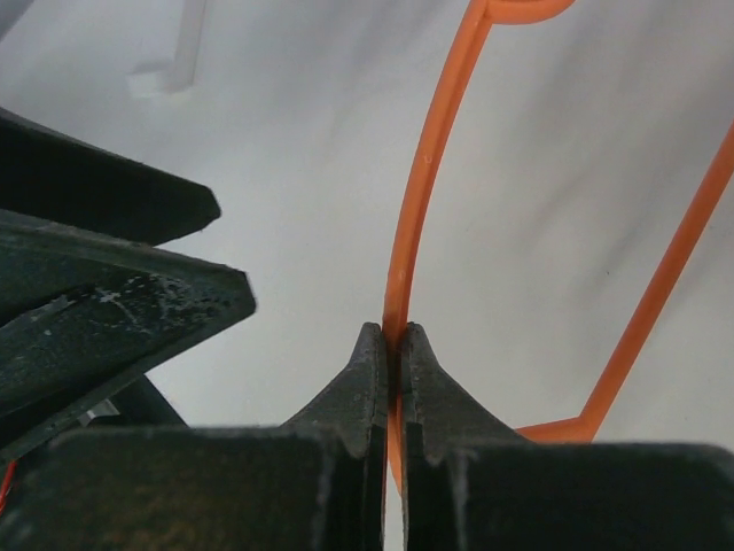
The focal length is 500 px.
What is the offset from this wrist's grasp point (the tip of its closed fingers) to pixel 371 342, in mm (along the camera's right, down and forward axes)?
(-8, 0, -26)

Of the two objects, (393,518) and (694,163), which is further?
(694,163)

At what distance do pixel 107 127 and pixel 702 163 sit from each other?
37.5 cm

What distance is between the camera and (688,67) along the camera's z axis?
24.4 centimetres

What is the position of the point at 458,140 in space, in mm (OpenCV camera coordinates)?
(52, -76, 276)

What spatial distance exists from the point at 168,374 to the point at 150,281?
215mm

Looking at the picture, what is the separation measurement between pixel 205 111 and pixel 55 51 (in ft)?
0.510

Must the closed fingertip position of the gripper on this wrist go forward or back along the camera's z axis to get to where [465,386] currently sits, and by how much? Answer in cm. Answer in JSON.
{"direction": "forward", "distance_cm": 10.0}

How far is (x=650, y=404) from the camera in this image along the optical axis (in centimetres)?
22.1

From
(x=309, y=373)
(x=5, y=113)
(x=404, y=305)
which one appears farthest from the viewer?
(x=309, y=373)

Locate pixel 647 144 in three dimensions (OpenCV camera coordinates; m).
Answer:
(0.144, -0.068, 0.243)

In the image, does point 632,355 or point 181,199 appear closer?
point 181,199

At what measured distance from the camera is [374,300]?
274 millimetres

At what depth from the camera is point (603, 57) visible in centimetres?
25.9

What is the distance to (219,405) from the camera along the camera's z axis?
0.956 feet

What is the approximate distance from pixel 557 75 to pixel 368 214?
13.0 cm

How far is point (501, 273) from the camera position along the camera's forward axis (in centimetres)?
25.4

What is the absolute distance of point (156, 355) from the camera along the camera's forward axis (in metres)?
0.120

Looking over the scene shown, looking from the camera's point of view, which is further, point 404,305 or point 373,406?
point 404,305

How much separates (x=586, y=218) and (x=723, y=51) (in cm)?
11.2

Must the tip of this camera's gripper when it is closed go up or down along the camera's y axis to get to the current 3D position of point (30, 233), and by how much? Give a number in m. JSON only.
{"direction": "up", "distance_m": 0.025}

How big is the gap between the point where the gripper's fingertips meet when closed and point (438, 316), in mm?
116

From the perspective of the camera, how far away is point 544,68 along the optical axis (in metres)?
0.268

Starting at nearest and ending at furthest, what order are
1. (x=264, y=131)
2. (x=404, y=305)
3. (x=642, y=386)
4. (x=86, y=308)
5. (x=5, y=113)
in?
1. (x=86, y=308)
2. (x=404, y=305)
3. (x=5, y=113)
4. (x=642, y=386)
5. (x=264, y=131)

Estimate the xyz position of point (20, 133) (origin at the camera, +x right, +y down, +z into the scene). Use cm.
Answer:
(-10.6, -4.3, 15.8)

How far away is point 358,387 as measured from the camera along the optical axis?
0.095 metres

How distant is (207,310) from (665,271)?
0.700ft
